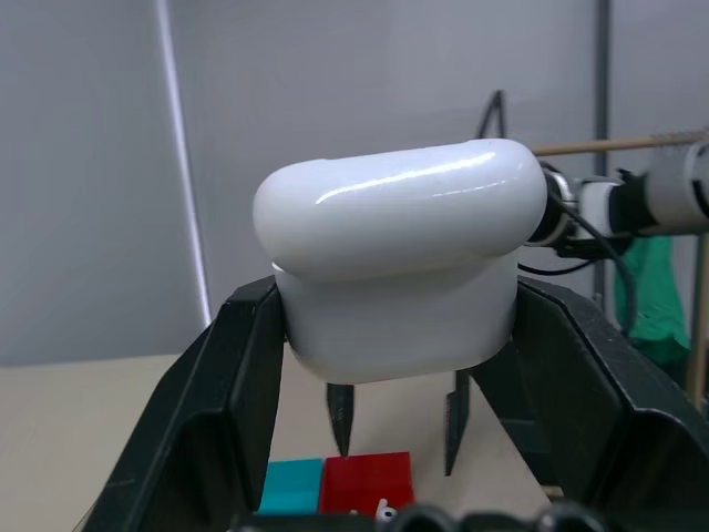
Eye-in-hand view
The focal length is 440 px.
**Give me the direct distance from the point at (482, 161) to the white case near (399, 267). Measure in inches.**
Straight line: 0.9in.

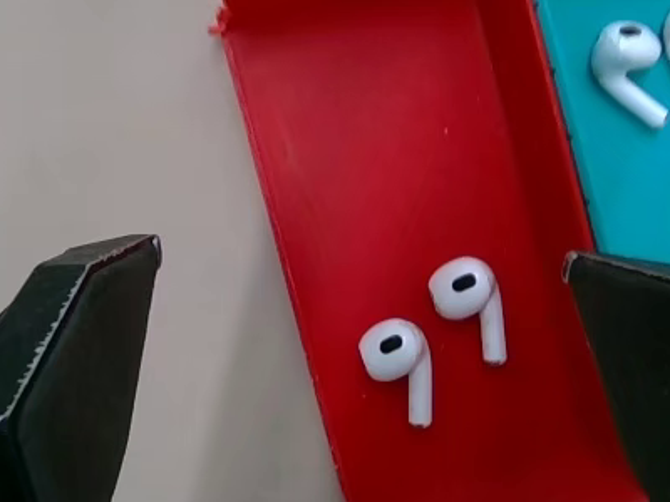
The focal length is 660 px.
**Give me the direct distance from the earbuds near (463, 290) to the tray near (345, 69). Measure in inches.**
Straight line: 2.5in.

